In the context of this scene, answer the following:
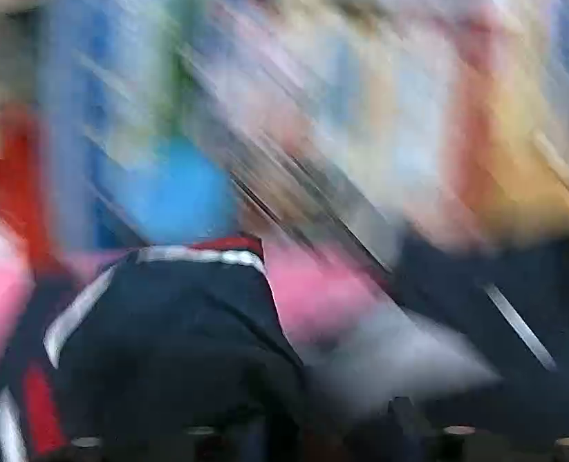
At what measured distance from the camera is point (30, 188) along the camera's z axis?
359mm

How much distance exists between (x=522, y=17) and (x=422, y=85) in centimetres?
13.8

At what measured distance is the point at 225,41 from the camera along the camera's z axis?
385mm

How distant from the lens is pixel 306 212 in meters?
0.45

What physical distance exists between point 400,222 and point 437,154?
0.07 metres

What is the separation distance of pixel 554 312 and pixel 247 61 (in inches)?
11.89

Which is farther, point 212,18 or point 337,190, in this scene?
point 337,190

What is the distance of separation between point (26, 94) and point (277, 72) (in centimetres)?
19.7

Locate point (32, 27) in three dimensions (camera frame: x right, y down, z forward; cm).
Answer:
(-18.8, -15.3, 33.0)

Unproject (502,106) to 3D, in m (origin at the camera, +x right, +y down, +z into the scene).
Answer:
(0.212, -0.129, 0.471)

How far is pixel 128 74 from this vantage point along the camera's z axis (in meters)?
0.36

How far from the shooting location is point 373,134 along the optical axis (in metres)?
0.45

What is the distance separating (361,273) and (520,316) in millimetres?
125

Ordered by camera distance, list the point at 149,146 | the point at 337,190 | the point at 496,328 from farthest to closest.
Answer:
the point at 337,190 → the point at 149,146 → the point at 496,328

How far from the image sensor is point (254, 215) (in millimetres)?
442

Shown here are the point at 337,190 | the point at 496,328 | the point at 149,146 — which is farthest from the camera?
the point at 337,190

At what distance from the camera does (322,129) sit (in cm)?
44.0

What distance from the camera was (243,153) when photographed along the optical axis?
0.42m

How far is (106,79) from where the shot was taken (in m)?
0.36

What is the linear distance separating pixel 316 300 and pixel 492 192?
0.20m

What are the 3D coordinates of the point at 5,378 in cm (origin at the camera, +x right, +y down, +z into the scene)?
(-16.9, 8.3, 26.9)

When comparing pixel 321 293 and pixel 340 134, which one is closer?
pixel 321 293

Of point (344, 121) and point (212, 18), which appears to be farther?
point (344, 121)
